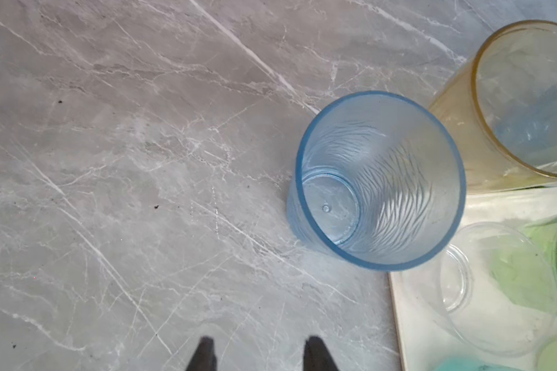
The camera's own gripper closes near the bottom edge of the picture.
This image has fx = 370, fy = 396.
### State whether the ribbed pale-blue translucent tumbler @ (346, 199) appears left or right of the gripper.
Right

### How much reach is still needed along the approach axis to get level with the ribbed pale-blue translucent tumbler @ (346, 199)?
Approximately 20.3 cm

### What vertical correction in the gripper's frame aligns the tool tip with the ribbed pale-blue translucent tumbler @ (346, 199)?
9.1 cm down

